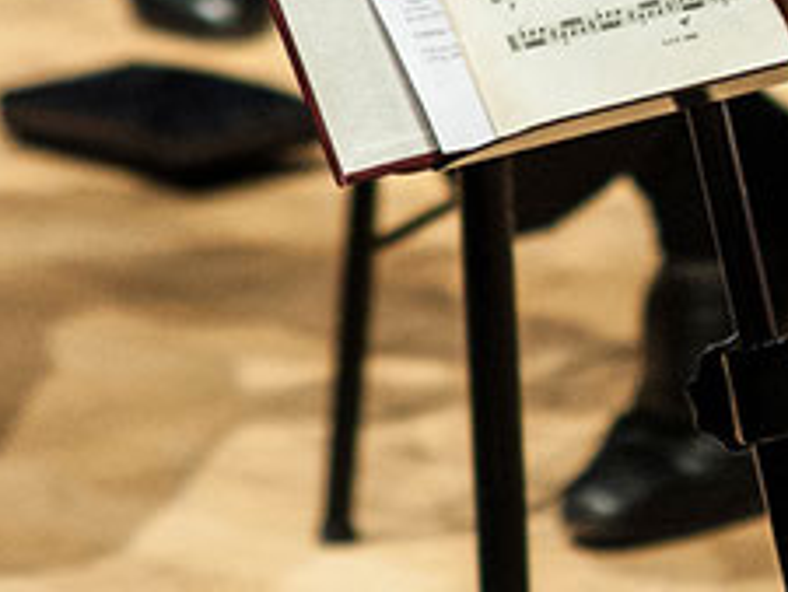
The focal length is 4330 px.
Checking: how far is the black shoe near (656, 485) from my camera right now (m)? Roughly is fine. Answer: 3.45
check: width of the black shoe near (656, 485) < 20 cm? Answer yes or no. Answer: yes
